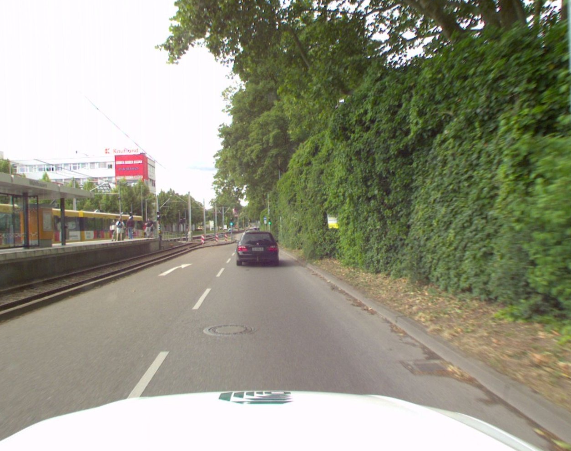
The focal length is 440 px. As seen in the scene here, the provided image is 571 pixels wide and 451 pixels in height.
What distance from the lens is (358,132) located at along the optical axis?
10567 mm

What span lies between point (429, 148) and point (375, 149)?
147 cm

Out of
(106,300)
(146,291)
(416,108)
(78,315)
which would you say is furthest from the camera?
(146,291)

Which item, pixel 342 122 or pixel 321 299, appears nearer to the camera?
pixel 321 299

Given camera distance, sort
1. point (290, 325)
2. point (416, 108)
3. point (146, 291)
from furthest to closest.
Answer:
point (146, 291), point (416, 108), point (290, 325)

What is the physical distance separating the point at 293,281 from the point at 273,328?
20.9 ft

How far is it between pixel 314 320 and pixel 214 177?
46268 mm

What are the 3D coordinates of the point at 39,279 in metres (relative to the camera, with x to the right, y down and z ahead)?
(-9.08, 1.96, 15.51)

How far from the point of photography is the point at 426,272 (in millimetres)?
8878

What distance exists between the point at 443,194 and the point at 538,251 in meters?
3.18

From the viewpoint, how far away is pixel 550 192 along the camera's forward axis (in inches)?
145

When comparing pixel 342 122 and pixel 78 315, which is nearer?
pixel 78 315

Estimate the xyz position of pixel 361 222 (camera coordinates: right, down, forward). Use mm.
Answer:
(2024, -73, 12411)

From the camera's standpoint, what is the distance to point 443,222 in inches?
320

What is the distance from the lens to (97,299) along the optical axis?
377 inches

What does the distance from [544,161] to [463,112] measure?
3.88 meters

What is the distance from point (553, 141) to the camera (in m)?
4.28

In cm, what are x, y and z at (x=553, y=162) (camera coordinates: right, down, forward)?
(210, -49, 369)

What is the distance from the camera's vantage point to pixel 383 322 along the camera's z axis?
727 centimetres

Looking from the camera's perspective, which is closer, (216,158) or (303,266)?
(303,266)

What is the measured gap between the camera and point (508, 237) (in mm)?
5600

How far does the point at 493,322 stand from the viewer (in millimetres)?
6042

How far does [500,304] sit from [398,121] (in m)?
4.02
